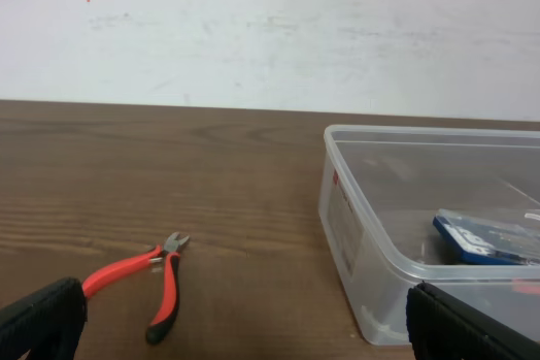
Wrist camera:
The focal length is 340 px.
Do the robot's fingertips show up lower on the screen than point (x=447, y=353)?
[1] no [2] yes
[1]
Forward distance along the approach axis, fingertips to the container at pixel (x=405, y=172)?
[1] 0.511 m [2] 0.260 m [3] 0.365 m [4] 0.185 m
[2]
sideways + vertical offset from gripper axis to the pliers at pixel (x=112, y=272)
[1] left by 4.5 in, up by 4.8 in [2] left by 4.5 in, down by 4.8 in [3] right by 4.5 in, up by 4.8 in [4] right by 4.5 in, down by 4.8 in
[2]
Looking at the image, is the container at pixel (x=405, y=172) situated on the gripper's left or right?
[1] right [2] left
[1]
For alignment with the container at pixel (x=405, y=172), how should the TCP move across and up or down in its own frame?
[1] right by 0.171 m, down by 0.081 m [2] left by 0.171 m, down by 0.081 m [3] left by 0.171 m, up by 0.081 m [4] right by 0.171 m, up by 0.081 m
[1]
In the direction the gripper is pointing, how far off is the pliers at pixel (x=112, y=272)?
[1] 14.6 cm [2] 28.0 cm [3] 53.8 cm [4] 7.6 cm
[1]
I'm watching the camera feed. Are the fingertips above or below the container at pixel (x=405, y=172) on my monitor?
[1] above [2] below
[2]
